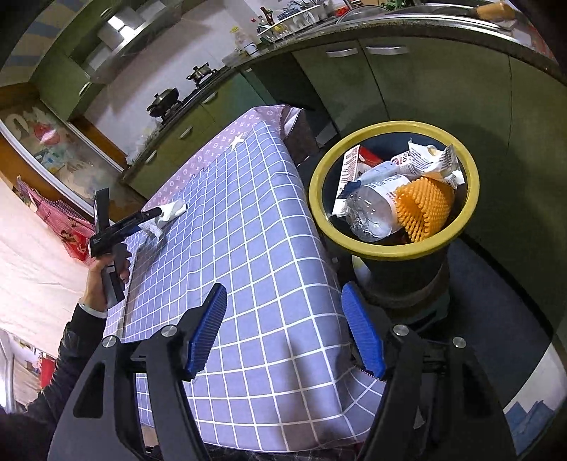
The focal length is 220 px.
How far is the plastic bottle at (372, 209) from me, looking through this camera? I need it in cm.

approximately 22.7 cm

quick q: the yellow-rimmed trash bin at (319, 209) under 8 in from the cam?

no

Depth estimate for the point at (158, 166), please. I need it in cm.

approximately 146.9 cm

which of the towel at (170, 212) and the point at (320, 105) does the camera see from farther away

the point at (320, 105)

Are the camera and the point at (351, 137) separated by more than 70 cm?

no

